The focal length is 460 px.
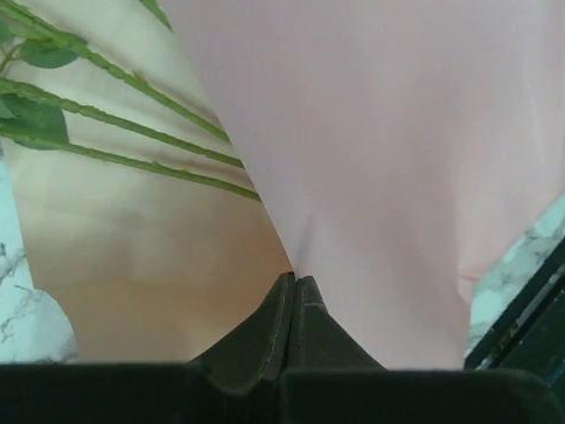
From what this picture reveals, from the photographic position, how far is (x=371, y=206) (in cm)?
29.7

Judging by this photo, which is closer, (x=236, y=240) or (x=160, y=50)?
(x=160, y=50)

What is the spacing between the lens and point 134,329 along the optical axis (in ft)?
1.056

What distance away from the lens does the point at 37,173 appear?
10.76 inches

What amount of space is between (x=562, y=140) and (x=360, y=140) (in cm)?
15.0

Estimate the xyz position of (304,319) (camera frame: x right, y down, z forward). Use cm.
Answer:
(0.5, 2.4, 10.1)

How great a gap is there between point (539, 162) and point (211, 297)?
251 millimetres

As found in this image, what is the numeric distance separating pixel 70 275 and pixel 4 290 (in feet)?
0.136

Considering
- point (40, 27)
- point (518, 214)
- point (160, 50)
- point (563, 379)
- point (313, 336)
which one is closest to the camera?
point (313, 336)

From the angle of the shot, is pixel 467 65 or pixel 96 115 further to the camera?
pixel 467 65

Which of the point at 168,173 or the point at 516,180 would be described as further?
the point at 516,180

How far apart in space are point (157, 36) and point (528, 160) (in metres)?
0.256

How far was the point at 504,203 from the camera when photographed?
32.4 cm

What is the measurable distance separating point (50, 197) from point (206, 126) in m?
0.102

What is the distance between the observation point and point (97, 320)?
1.034 ft

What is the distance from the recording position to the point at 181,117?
27.3 centimetres

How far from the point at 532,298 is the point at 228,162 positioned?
27.5 centimetres

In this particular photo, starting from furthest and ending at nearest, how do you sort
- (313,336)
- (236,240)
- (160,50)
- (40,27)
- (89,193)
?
1. (236,240)
2. (89,193)
3. (160,50)
4. (40,27)
5. (313,336)

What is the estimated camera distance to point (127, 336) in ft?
1.059

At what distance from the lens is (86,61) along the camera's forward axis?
0.843 ft

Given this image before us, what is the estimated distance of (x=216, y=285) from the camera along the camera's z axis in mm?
317

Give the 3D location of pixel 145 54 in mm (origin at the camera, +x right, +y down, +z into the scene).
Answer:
(-75, -87, 259)

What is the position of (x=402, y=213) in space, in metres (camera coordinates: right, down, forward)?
(0.082, 0.001, 0.308)
